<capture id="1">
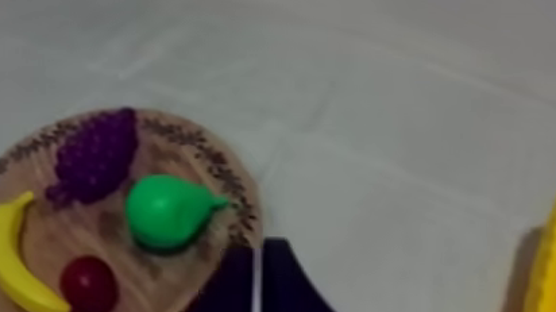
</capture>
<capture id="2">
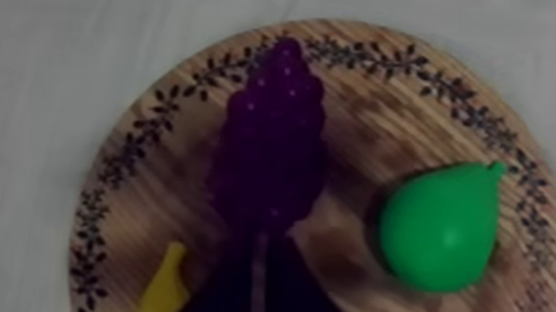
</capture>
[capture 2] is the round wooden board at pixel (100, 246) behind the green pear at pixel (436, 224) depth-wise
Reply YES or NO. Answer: YES
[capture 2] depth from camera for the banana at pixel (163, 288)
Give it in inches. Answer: The camera sees the banana at pixel (163, 288) at a depth of 11.6in.
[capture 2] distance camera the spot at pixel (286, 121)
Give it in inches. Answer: The z-distance from the camera to the spot at pixel (286, 121) is 10.8in.
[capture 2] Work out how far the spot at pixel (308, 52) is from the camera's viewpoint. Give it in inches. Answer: From where the picture was taken, the spot at pixel (308, 52) is about 12.5in away.
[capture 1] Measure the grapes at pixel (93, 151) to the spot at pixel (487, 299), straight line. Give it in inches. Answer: A string stretched from the grapes at pixel (93, 151) to the spot at pixel (487, 299) would measure 15.2in.
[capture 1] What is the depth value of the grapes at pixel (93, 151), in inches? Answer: The grapes at pixel (93, 151) is at a depth of 18.6in.
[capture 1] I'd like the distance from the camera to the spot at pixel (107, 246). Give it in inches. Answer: Measured from the camera, the spot at pixel (107, 246) is 18.1in away.
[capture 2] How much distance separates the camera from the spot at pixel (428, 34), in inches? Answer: The spot at pixel (428, 34) sits 12.9in from the camera.
